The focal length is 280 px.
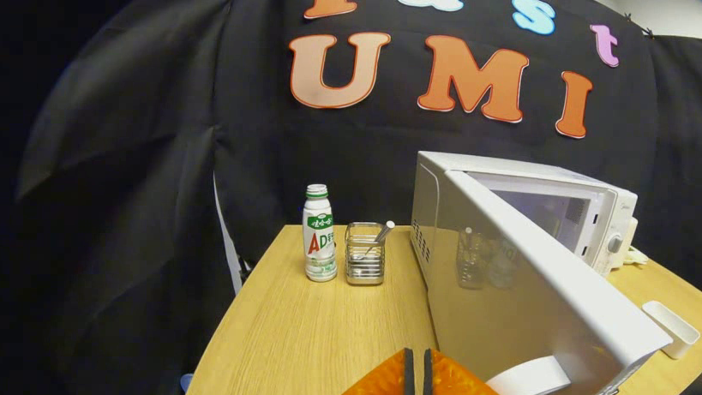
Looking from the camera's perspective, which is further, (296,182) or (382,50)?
(296,182)

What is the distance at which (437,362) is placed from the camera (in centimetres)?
10.9

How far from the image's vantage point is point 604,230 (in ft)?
1.17

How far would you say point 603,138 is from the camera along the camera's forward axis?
2.401ft

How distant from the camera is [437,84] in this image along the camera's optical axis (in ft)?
2.48

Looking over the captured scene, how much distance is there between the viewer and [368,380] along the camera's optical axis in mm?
99

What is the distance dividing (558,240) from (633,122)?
898 millimetres

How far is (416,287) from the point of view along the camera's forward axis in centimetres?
46.0

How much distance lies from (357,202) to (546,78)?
81.4 centimetres

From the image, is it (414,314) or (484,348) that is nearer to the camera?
(484,348)

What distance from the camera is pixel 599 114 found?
2.328 feet

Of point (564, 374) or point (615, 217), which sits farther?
point (615, 217)

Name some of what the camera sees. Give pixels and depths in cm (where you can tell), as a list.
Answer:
- small white tray (671, 329)
- utensil (383, 232): 48.2 cm
- white microwave (544, 200)
- wooden table (287, 346): 32.2 cm

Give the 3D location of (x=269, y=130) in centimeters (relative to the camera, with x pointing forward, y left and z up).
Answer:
(86.0, 26.8, 24.9)

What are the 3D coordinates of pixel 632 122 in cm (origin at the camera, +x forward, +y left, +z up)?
(67.9, -110.2, 44.4)

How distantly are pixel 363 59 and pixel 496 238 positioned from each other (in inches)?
30.71

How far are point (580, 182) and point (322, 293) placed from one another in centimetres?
50.4

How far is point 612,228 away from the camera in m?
0.35
